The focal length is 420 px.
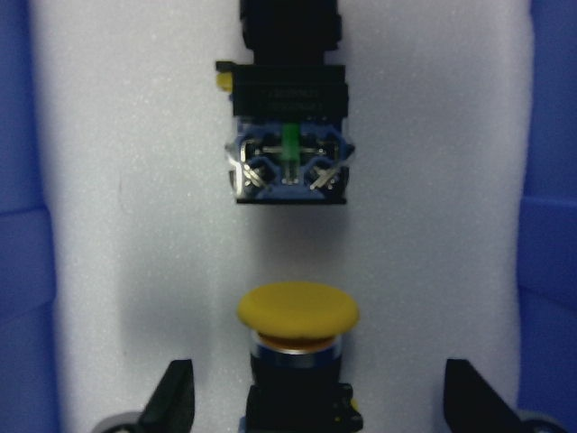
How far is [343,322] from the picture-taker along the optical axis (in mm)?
132

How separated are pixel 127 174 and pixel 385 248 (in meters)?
0.096

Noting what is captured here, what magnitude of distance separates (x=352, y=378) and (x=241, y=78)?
0.114 meters

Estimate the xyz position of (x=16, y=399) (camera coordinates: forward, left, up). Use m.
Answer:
(0.131, 0.086, -0.057)

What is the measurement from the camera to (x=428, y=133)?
15.0cm

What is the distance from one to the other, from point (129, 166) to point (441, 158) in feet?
0.365

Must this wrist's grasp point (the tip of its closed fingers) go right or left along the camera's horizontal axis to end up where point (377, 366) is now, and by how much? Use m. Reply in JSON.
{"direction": "right", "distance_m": 0.020}

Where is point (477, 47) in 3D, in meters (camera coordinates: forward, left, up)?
(0.146, -0.065, 0.060)

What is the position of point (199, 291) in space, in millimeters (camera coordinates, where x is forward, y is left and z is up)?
(153, 33, -27)

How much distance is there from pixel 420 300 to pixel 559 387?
50 millimetres

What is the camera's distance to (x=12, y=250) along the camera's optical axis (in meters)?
0.128

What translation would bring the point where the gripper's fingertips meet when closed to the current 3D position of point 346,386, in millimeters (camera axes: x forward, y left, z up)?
(-10, -8, -3)

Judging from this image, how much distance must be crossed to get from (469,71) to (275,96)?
3.00 inches

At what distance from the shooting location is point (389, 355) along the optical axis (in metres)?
0.158

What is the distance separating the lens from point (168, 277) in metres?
0.152

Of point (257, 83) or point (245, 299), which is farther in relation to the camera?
point (245, 299)

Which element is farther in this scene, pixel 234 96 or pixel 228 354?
pixel 228 354

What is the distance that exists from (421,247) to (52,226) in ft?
0.436

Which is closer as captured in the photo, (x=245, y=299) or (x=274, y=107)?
(x=274, y=107)

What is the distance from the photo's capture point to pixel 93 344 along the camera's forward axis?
6.05 inches

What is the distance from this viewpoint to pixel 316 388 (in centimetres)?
12.5

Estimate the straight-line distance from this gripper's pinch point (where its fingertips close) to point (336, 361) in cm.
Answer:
3.4

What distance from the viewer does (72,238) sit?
149mm

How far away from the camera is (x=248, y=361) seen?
0.513 feet
